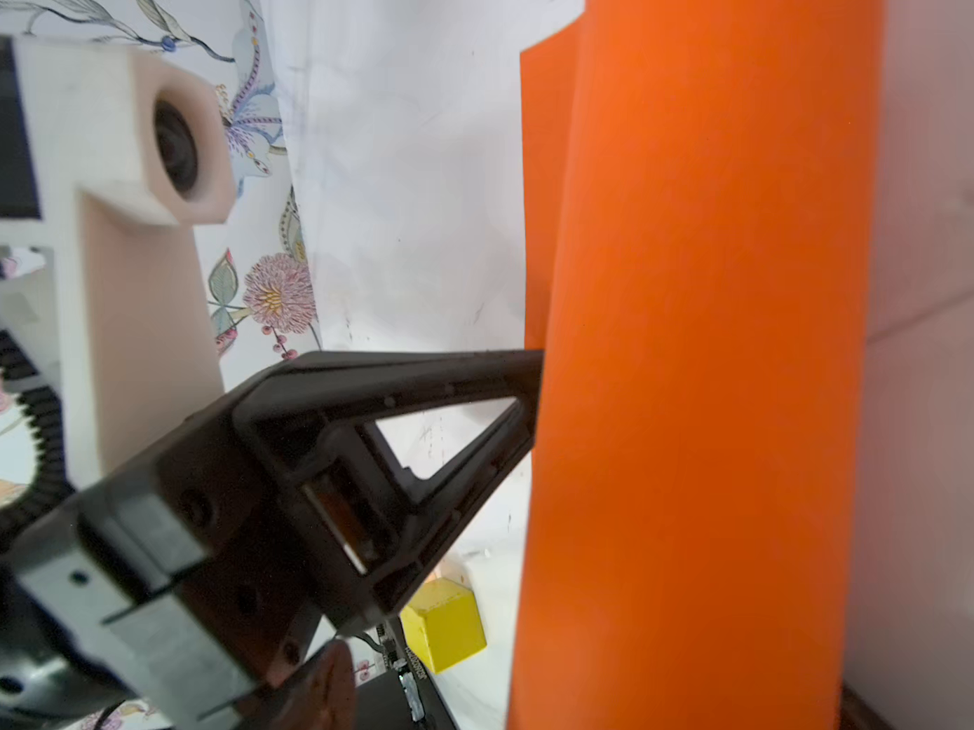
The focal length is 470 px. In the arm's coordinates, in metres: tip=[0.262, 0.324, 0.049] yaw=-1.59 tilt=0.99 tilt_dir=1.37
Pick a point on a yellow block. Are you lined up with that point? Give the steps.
Yellow block: at (442, 620)
Spot straight below the gripper: (685, 586)
Gap right in the image ≈ -0.135 m
Gap up in the image ≈ -0.101 m
Image right, in the arm's axes = (cos(yaw), sin(yaw)) = (cos(-1.59), sin(-1.59)) = (-0.019, -1.000)
Image up, in the arm's axes = (-sin(yaw), cos(yaw)) = (1.000, -0.019)
Move = gap right × image right + gap up × image up = -0.135 × (-0.019, -1.000) + (-0.101) × (1.000, -0.019) = (-0.098, 0.137) m
Target = tip + move = (0.262, 0.324) + (-0.098, 0.137) = (0.164, 0.461) m
Length of the move = √((-0.098)² + 0.137²) = 0.168 m
Lined up (within 0.02 m)? 0.168 ≥ 0.02, so no
